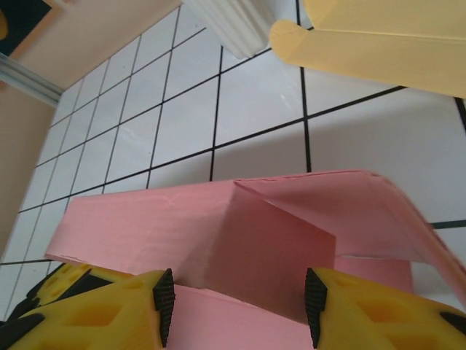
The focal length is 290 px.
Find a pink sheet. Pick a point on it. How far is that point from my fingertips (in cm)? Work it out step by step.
Where the fingertips would meet: pixel (239, 284), depth: about 9.3 cm
Pink sheet: pixel (240, 238), depth: about 9.5 cm
Ahead = object depth - fingertip depth = 9.5 - 9.3 = 0.2 cm
Right of the fingertips: about 0.1 cm
Down from the fingertips: about -1.4 cm
Straight-line distance = sqrt(ahead^2 + right^2 + down^2) = sqrt(0.2^2 + 0.1^2 + (-1.4)^2) = 1.4 cm
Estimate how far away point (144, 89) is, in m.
0.437
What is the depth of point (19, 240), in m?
0.517
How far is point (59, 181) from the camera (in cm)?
50.6
